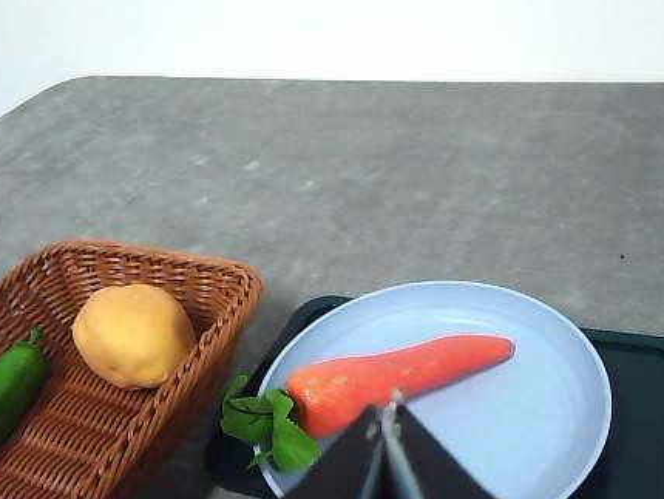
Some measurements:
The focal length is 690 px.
If you stretched a string from the carrot at (396, 374) straight to the plate at (527, 420), how long would it be? [millimetres] About 79 millimetres apart.
From the camera, how far is the plate at (527, 420)? [millimetres] I'd say 382 millimetres.
Could you estimate how far the carrot at (396, 374) is from the camera? [millimetres] I'd estimate 395 millimetres.
dist point (34, 78) to point (360, 221)? [millimetres] 691 millimetres or so.
Please identify which of point (360, 221) and point (297, 141) is nearest the camera. Point (360, 221) sits closer.
Which is closer to the camera if you compare point (366, 493) and point (207, 47)? That's point (366, 493).
What's the 3D distance point (535, 278) to point (189, 376)? [millimetres] They're about 252 millimetres apart.
Which is nearer to us in this shot, point (189, 376) or point (34, 78)? point (189, 376)
